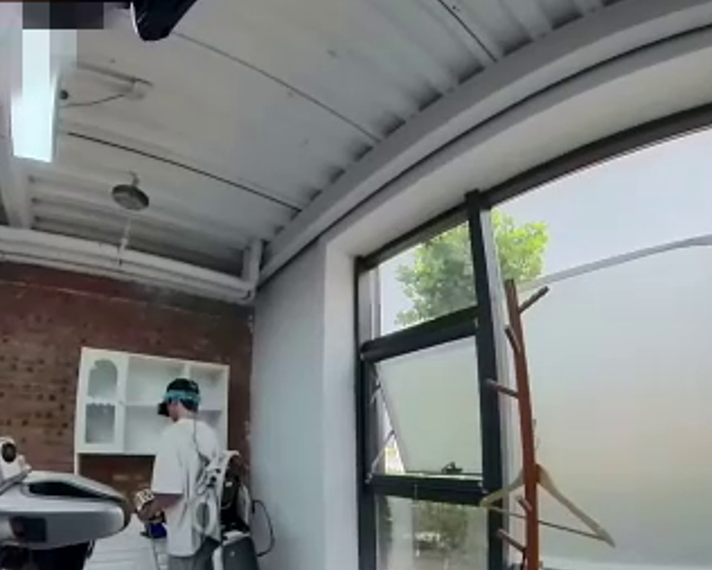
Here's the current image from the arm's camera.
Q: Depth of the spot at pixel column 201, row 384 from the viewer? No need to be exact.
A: 2.3 m.
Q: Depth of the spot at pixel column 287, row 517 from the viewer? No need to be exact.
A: 1.9 m.
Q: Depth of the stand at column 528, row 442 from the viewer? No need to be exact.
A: 0.7 m.
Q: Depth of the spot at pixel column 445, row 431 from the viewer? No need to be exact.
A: 1.6 m.
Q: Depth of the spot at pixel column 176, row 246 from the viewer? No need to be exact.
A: 2.8 m.
